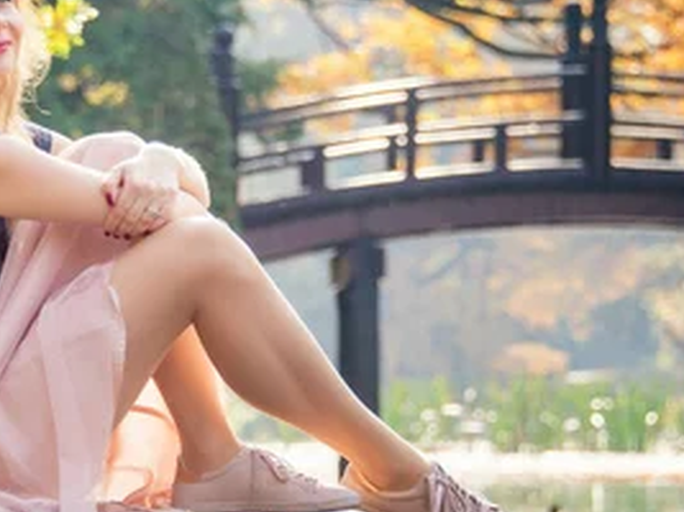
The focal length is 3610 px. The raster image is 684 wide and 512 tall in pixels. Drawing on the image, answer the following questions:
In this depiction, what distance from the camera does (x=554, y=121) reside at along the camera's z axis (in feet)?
83.6

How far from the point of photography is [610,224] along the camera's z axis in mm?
26652

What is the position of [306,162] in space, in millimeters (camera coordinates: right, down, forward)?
(-246, -641, 24799)

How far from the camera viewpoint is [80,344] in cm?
533

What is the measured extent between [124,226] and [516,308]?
47074 mm

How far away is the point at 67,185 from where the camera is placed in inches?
209

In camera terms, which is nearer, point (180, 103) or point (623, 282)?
point (180, 103)

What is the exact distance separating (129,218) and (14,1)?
0.61 meters

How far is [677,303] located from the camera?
4901 centimetres

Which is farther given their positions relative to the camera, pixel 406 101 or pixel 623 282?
pixel 623 282

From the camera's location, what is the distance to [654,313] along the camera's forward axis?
164 feet

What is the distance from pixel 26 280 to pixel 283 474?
49cm

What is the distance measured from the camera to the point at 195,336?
18.4 ft

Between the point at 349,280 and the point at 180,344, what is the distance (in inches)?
775

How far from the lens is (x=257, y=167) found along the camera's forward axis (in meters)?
24.8

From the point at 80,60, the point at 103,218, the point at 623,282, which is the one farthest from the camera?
the point at 623,282

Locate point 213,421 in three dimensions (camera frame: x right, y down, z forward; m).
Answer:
(-0.20, 0.26, 5.64)

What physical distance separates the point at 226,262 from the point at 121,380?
10.0 inches

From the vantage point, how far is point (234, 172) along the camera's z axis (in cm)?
2341

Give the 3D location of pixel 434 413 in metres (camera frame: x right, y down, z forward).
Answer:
(0.90, 1.54, 35.28)

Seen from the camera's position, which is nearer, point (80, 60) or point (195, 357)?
point (195, 357)

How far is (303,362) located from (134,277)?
292mm

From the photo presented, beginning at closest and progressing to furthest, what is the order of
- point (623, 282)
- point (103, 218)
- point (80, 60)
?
point (103, 218) → point (80, 60) → point (623, 282)
